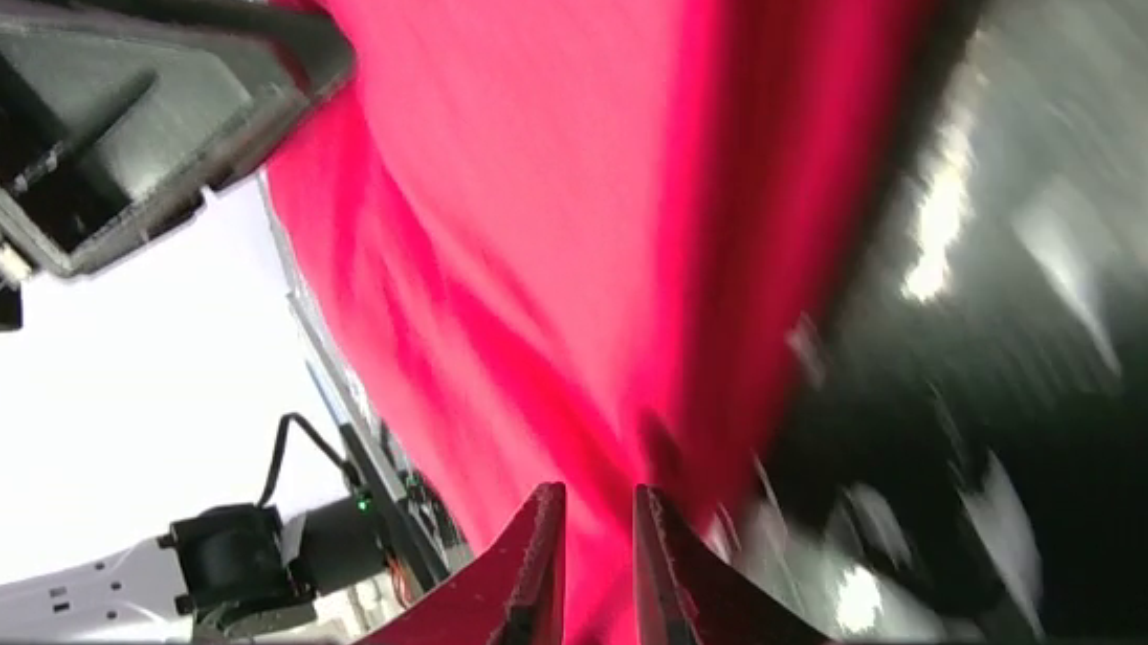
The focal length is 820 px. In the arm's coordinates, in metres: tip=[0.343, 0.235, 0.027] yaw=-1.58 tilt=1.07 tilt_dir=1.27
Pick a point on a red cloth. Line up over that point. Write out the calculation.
Red cloth: pixel (568, 210)
Going straight down, the gripper lands at: (685, 464)
Error right in the image ~ -0.024 m
Error up in the image ~ 0.045 m
Image right, in the arm's axes = (cos(yaw), sin(yaw)) = (cos(-1.58), sin(-1.58)) = (-0.009, -1.000)
Image up, in the arm's axes = (-sin(yaw), cos(yaw)) = (1.000, -0.009)
Move = error right * image right + error up * image up = -0.024 * (-0.009, -1.000) + 0.045 * (1.000, -0.009) = (0.045, 0.024) m
Target = tip + move = (0.343, 0.235) + (0.045, 0.024) = (0.388, 0.259) m
Length of the move = sqrt(0.045**2 + 0.024**2) = 0.051 m
Already lined up (within 0.02 m)? 0.051 >= 0.02, so no
